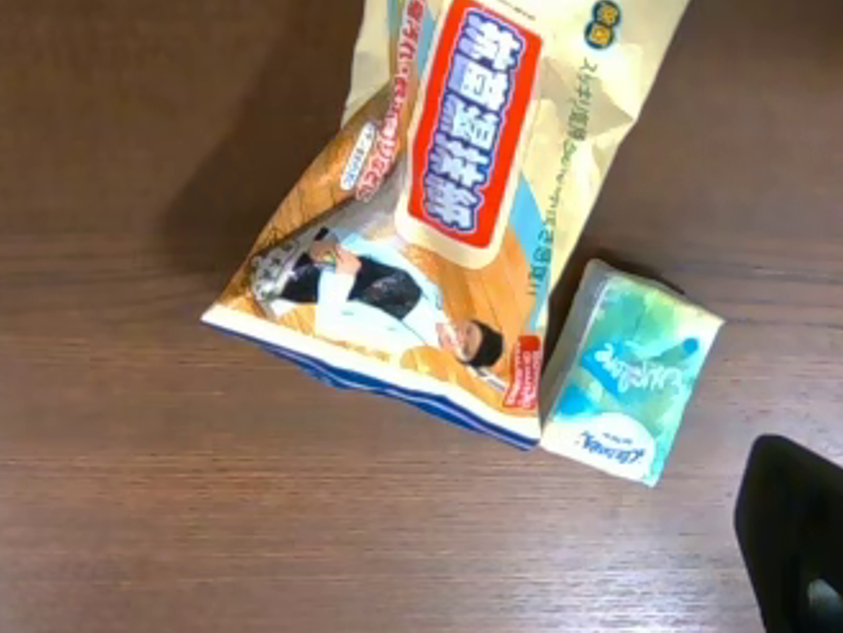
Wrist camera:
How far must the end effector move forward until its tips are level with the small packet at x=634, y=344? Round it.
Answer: 7 inches
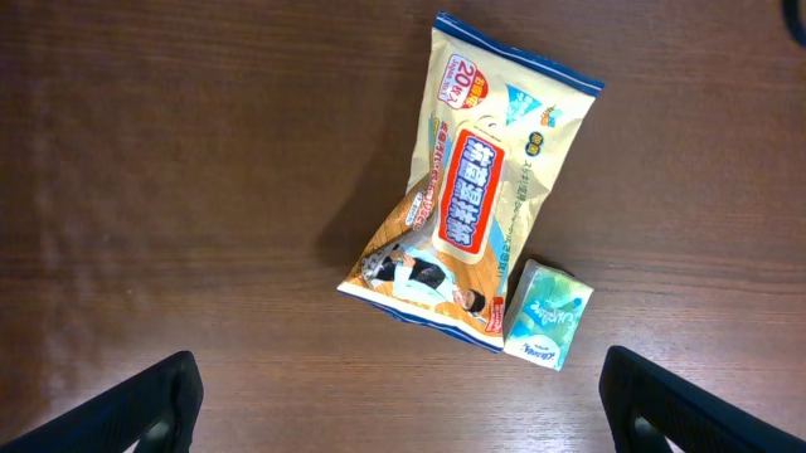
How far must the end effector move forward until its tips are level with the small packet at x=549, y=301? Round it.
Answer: 7 inches
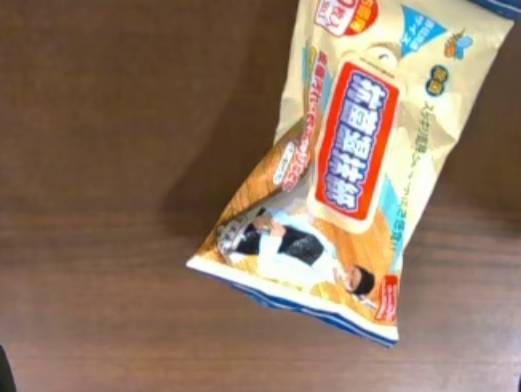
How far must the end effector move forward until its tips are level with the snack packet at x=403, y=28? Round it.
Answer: 10 inches
